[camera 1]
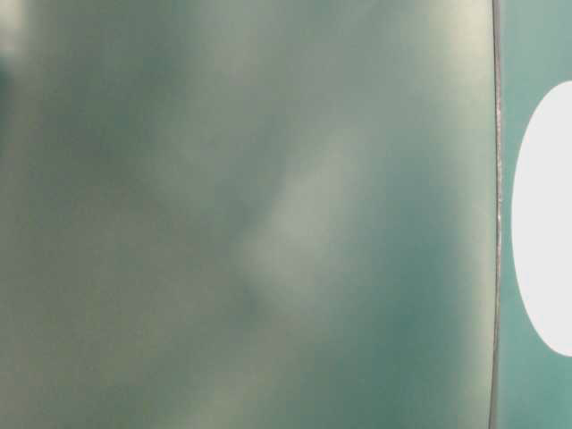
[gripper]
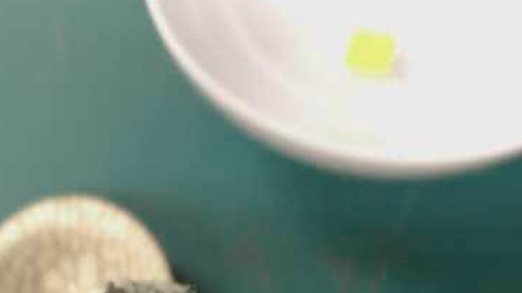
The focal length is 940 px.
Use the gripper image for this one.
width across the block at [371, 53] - 0.6 in
